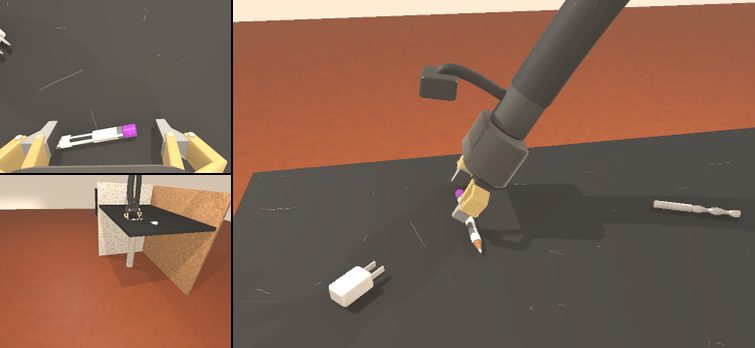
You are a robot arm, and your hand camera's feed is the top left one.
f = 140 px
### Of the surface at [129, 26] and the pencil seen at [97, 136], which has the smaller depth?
pencil seen at [97, 136]

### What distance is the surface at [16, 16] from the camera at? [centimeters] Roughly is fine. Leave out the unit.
17

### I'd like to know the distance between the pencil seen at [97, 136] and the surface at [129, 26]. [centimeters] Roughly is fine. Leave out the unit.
12

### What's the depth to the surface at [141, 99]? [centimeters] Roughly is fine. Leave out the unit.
14

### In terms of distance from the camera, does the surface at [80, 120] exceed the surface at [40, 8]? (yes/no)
No

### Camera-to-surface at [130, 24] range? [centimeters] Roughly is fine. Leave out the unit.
15

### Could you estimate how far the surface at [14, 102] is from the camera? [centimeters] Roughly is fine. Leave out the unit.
16

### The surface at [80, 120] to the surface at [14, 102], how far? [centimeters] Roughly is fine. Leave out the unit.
8

